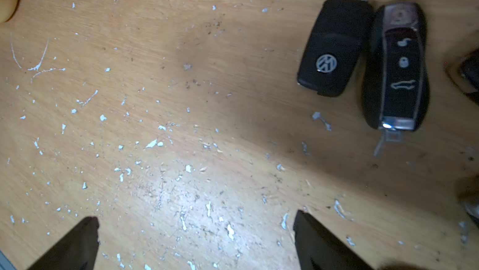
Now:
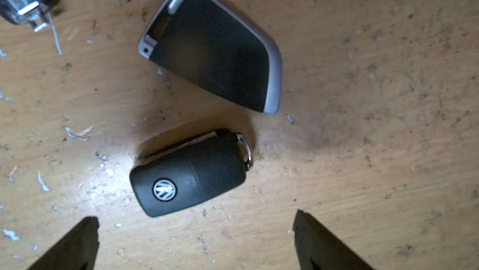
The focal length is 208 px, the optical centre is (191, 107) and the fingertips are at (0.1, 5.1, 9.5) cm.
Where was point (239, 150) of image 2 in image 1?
out of view
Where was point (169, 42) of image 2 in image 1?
out of view
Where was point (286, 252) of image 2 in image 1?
out of view
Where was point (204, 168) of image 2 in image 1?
out of view
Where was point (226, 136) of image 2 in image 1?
out of view
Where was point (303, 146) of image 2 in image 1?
out of view
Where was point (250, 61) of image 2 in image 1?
out of view
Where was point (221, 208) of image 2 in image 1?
out of view
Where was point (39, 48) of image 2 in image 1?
[359, 141]
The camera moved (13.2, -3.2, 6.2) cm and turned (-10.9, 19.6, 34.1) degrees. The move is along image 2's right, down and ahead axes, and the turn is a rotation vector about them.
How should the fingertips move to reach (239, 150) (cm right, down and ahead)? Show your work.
Same point in image 1: out of view, so can't triangulate
Estimated depth ≈ 11.2 cm
Right of the camera ≈ 2.6 cm
Down from the camera ≈ 2.1 cm
From the fingertips = (right, down, depth) − fingertips = (2.6, 2.1, 11.2) − (0.1, 5.1, 9.5) = (2.5, -3.0, 1.7) cm
Between the fingers? no
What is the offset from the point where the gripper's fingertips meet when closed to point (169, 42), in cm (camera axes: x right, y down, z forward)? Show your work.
Same point in image 1: out of view, so can't triangulate
Estimated depth ≈ 9.8 cm
Right of the camera ≈ -1.0 cm
Down from the camera ≈ -2.9 cm
From the fingertips = (right, down, depth) − fingertips = (-1.0, -2.9, 9.8) − (0.1, 5.1, 9.5) = (-1.1, -8.0, 0.3) cm
Between the fingers? no
